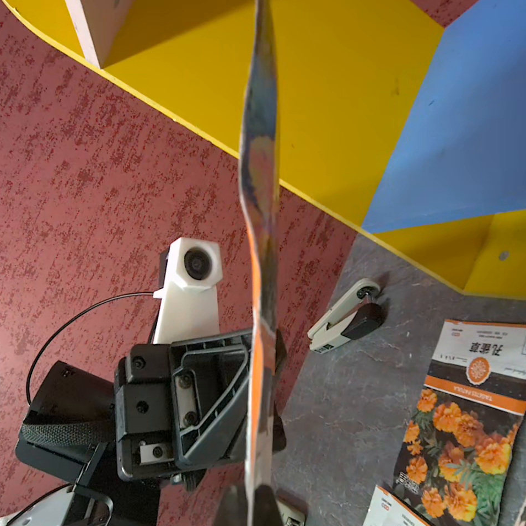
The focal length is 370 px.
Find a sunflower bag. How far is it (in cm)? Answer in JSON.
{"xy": [452, 463], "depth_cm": 32.1}
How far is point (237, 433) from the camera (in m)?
0.20
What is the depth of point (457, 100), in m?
0.28
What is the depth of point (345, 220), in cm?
34.9
